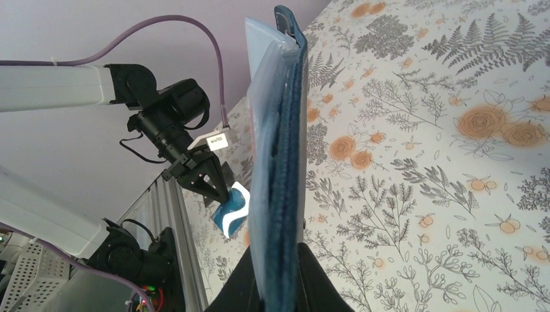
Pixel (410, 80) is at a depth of 0.401 meters.
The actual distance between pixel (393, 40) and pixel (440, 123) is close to 0.196 meters.
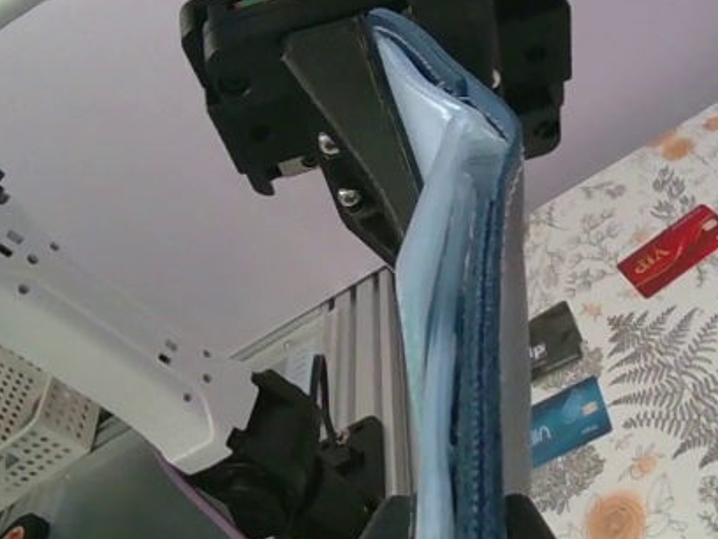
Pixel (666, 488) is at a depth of 0.436 meters.
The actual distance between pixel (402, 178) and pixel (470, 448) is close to 0.091 meters.
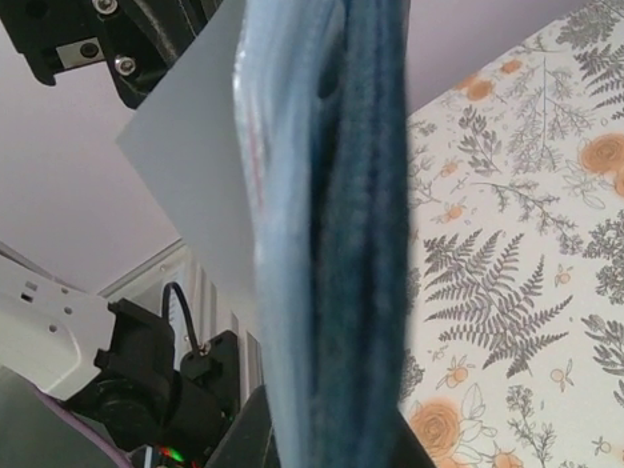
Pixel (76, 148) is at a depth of 0.668 meters.
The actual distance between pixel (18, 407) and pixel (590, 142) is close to 0.743 meters.
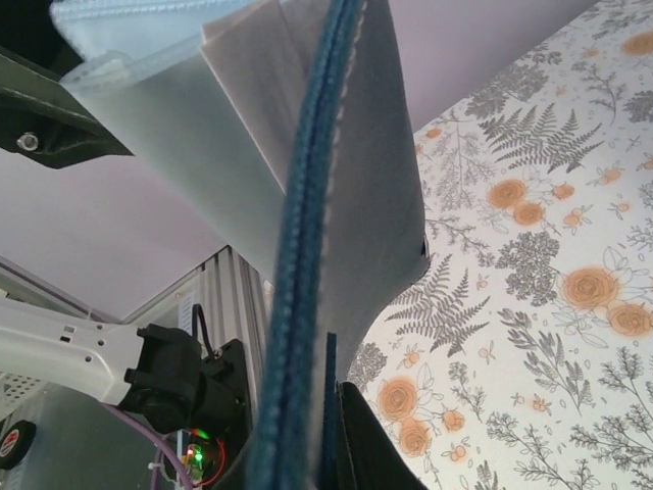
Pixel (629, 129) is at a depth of 0.451 meters.
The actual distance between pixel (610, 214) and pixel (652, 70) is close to 0.195 meters.
